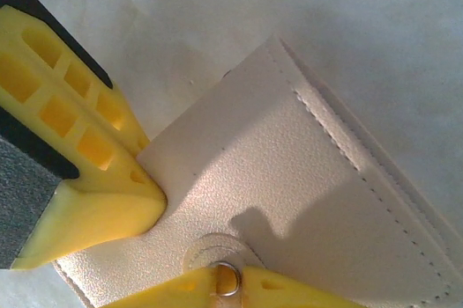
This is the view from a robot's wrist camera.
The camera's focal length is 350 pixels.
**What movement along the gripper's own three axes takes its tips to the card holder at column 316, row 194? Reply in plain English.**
To get to the card holder at column 316, row 194: 2.0 cm to the right, 2.8 cm up and 0.0 cm forward.

